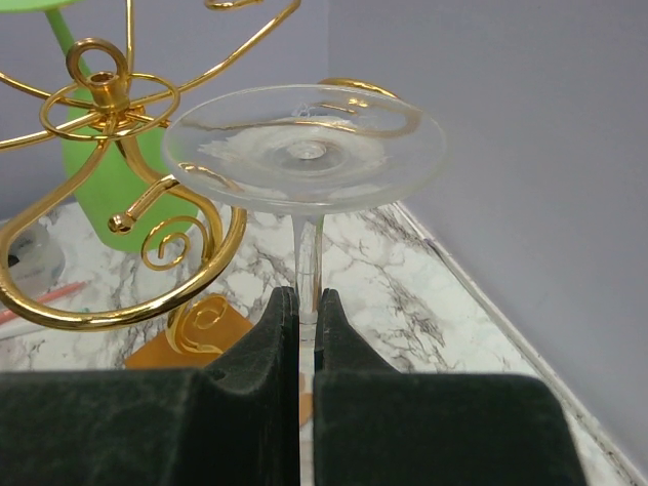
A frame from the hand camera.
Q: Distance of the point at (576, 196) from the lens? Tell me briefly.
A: The z-distance from the camera to the point at (576, 196) is 340 mm.
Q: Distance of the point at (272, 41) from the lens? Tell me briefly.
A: The z-distance from the camera to the point at (272, 41) is 636 mm.
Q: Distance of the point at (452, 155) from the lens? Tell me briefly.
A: The z-distance from the camera to the point at (452, 155) is 479 mm.
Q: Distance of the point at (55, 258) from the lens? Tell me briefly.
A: The z-distance from the camera to the point at (55, 258) is 516 mm.
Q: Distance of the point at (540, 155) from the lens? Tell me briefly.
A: The z-distance from the camera to the point at (540, 155) is 361 mm.
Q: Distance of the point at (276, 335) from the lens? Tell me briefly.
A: The z-distance from the camera to the point at (276, 335) is 96 mm.
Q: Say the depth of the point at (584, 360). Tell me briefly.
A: Looking through the camera, the point at (584, 360) is about 393 mm away.
